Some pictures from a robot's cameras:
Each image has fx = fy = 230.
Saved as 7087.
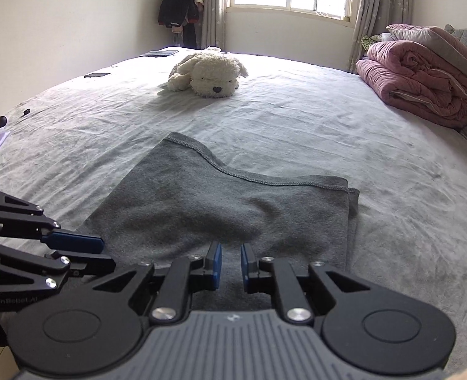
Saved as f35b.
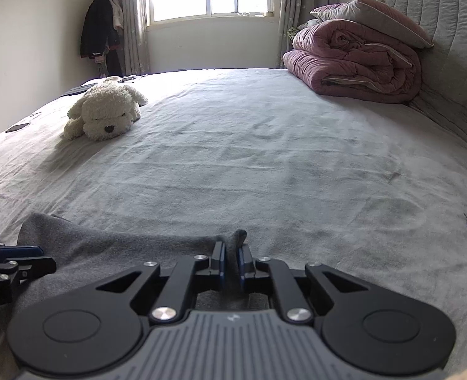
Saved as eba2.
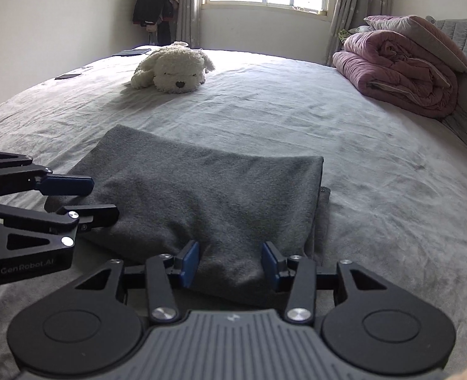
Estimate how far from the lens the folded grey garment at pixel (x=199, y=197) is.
About 18.9 cm.
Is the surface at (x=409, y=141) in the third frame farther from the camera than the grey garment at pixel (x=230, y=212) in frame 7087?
Yep.
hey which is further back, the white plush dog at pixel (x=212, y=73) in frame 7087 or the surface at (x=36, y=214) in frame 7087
The white plush dog at pixel (x=212, y=73) in frame 7087.
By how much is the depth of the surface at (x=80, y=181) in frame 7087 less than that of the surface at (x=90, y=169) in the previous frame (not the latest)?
6.6 cm.
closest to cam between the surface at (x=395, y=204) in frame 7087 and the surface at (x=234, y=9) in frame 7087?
The surface at (x=395, y=204) in frame 7087.
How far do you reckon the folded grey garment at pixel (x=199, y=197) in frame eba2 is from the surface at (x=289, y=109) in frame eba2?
About 36.3 cm.
